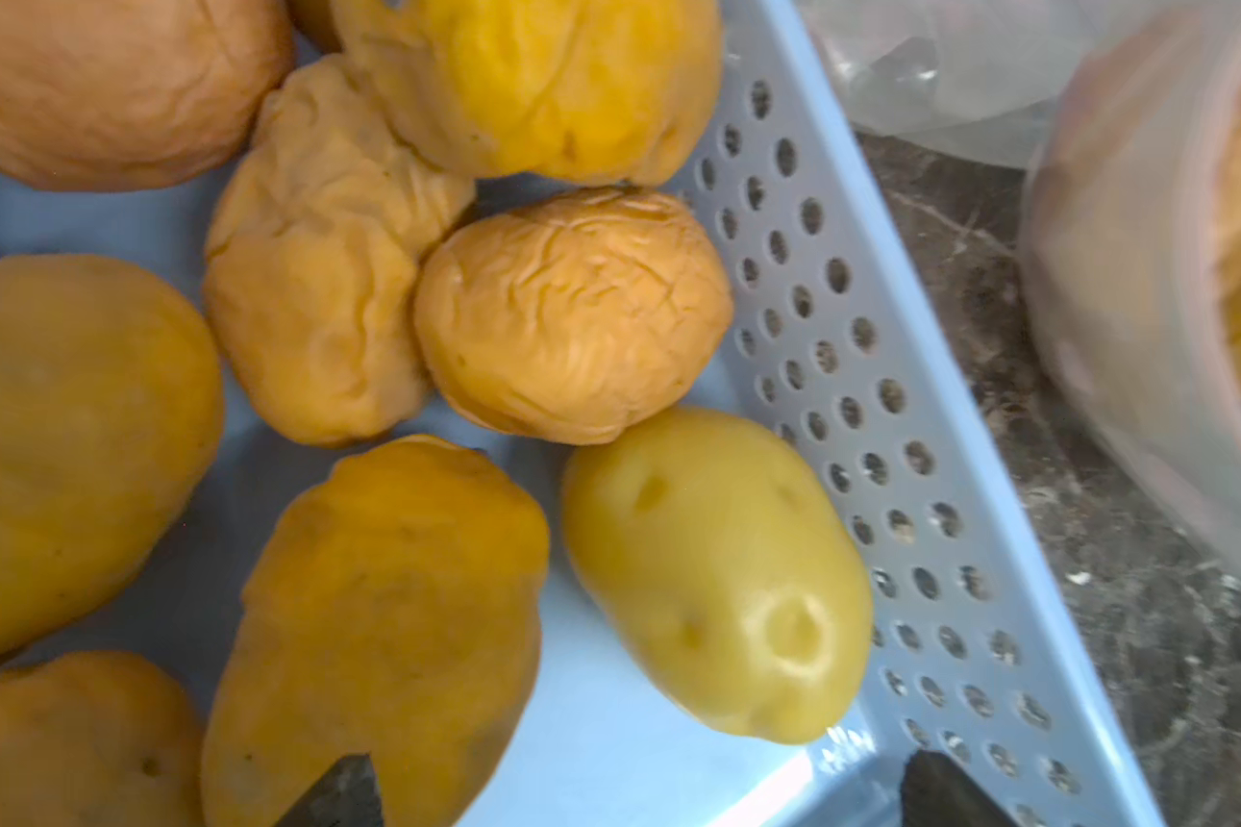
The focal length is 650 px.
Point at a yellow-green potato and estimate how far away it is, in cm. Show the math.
Location: (715, 561)
Endpoints: (624, 643), (831, 504)
Apparent size = sqrt((831 - 624)^2 + (643 - 504)^2) = 249 px
Physical size: about 6.1 cm
Depth = focal length * physical size / apparent size = 650 * 6.1 / 249 = 15.9 cm
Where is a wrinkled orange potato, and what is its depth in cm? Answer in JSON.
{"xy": [574, 296], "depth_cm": 13.6}
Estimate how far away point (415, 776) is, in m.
0.12
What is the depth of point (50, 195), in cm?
16.8
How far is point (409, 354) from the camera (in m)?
0.15
